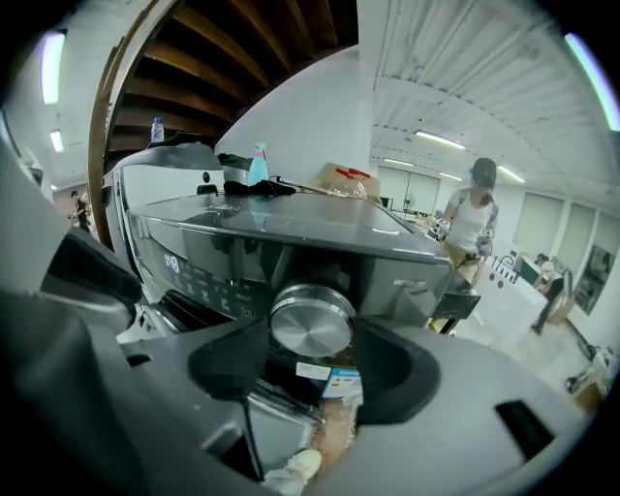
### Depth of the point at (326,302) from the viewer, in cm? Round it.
Roughly 9 centimetres.

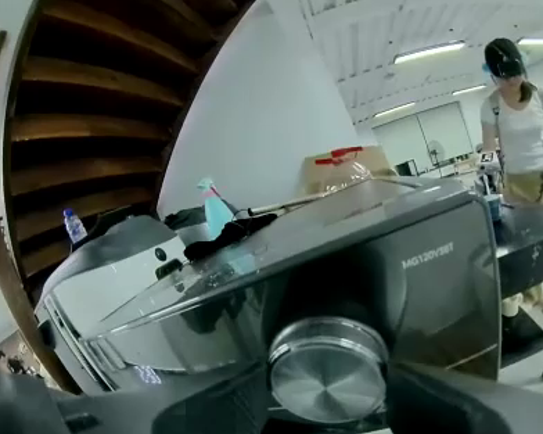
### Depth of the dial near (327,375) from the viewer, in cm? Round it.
Roughly 8 centimetres.

